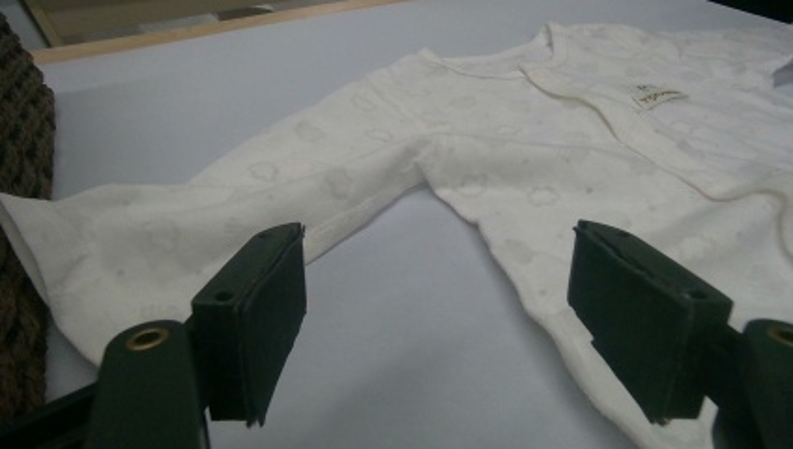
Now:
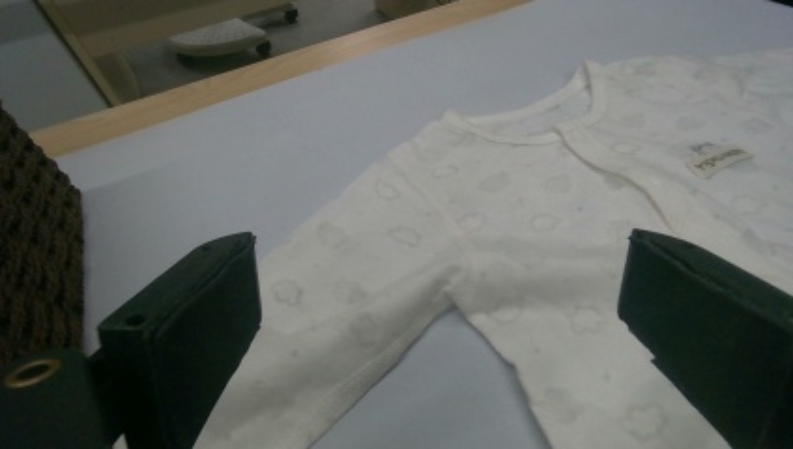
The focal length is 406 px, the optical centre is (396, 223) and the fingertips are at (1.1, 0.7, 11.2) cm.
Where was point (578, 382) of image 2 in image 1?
[534, 238]
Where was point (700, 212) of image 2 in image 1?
[643, 127]
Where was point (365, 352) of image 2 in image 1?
[339, 203]
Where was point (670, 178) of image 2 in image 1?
[618, 102]
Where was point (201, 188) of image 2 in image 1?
[178, 94]
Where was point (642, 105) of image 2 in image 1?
[596, 58]
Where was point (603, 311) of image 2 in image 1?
[557, 192]
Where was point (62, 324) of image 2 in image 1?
[33, 173]
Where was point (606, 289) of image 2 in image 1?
[561, 172]
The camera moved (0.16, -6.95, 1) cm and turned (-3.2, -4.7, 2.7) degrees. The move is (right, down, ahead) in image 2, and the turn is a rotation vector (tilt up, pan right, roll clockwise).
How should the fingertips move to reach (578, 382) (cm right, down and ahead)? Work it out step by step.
Match in image 1: (534, 238)
Lens distortion: small
With the camera's turn undone = (534, 238) rotated by (3.2, 4.7, -2.7) degrees = (572, 208)
Shift in y = 208 − 382 = -174 px
Pixels from centre = 208 − 223 = -15 px
Depth = (focal length × move down − pixels from centre × move ahead) / shift = (406 × (-6.95) − (-15) × 1) / (-174) = (-2821.7 − (-15)) / (-174) = -2806.7 / (-174) = 16.1 cm
Right of the camera = (x − centre x) × depth / focal length = (578 − 396) × 16.1 / 406 = 7.2 cm
Down from the camera = (y − centre y) × depth / focal length = (382 − 223) × 16.1 / 406 = 6.3 cm
From the fingertips = (right, down, depth) − fingertips = (7.2, 6.3, 16.1) − (1.1, 0.7, 11.2) = (6.1, 5.6, 4.9) cm
Between the fingers? no
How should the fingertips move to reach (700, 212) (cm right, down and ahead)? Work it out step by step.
Match in image 1: (643, 127)
Lens distortion: small
With the camera's turn undone = (643, 127) rotated by (3.2, 4.7, -2.7) degrees = (690, 83)
Shift in y = 83 − 212 = -129 px
Pixels from centre = 83 − 223 = -140 px
Depth = (focal length × move down − pixels from centre × move ahead) / shift = (406 × (-6.95) − (-140) × 1) / (-129) = (-2821.7 − (-140)) / (-129) = -2681.7 / (-129) = 20.8 cm
Right of the camera ≈ 15.8 cm
Down from the camera ≈ -0.6 cm
From the fingertips = (right, down, depth) − fingertips = (15.8, -0.6, 20.8) − (1.1, 0.7, 11.2) = (14.7, -1.3, 9.6) cm
Between the fingers? no
